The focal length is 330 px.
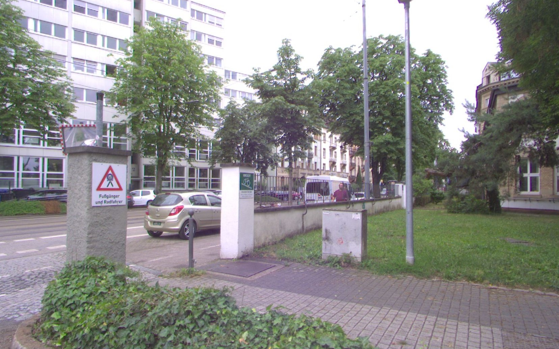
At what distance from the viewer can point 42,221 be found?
14777mm

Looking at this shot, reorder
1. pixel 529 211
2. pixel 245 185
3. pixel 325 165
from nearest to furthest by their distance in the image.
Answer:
1. pixel 245 185
2. pixel 529 211
3. pixel 325 165

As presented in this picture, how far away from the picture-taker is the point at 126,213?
445cm

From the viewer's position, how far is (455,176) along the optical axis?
16.6m

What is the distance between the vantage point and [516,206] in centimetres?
1932

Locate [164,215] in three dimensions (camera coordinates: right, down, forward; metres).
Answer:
(-3.58, 1.24, 10.30)

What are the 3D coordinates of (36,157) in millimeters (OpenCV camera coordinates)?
(-22397, -1492, 30733)

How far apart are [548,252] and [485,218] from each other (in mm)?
9623

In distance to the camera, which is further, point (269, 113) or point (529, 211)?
point (529, 211)

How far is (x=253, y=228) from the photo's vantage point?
279 inches

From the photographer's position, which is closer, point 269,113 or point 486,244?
point 486,244

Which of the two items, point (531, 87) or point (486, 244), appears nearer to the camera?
point (486, 244)

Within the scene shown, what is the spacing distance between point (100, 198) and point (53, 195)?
2300 cm

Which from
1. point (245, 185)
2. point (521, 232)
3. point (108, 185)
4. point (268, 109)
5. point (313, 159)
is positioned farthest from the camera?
point (313, 159)

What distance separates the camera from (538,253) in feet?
22.2

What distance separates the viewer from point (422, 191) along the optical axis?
2456cm

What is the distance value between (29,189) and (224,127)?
19903mm

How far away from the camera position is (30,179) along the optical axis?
3043cm

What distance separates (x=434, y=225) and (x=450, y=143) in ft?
231

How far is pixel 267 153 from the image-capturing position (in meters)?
43.4

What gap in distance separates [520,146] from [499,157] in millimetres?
890

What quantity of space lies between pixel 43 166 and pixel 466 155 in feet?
113

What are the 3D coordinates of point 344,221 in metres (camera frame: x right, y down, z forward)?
(1.21, 0.84, 6.14)
